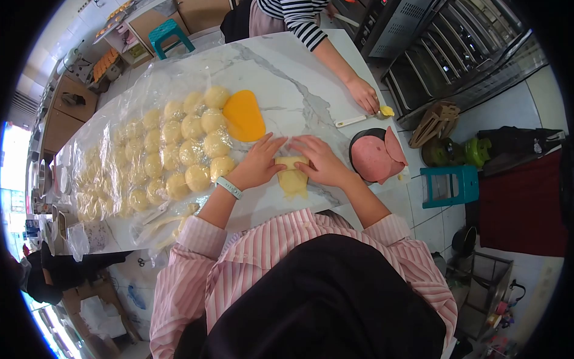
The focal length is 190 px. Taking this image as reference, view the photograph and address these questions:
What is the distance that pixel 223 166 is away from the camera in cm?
41.0

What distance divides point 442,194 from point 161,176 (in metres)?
2.029

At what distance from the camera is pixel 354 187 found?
375 mm

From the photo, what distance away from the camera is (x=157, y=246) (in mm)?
408

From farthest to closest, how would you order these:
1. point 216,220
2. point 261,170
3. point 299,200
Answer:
point 299,200, point 261,170, point 216,220

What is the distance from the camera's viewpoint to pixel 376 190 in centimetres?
131.9

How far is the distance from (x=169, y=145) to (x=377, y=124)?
0.555m

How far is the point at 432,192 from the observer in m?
1.289

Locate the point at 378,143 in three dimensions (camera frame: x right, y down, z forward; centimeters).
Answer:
(21.1, -8.3, 39.0)

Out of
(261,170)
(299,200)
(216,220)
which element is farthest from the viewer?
(299,200)

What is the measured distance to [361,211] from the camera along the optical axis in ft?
1.226

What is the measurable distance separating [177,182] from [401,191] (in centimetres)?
150.3

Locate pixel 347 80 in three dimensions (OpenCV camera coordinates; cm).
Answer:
(16.6, -27.6, 45.0)

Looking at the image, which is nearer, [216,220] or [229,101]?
[216,220]

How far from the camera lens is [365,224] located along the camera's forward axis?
14.88 inches

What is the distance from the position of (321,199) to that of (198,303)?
1.135ft

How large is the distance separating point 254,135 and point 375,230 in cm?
35.6

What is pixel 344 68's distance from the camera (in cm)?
43.7

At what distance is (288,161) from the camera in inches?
17.25

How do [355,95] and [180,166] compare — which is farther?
[355,95]

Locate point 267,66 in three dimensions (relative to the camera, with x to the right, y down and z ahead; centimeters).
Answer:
(-5.8, -33.7, 48.4)

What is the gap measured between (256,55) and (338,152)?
0.390 m
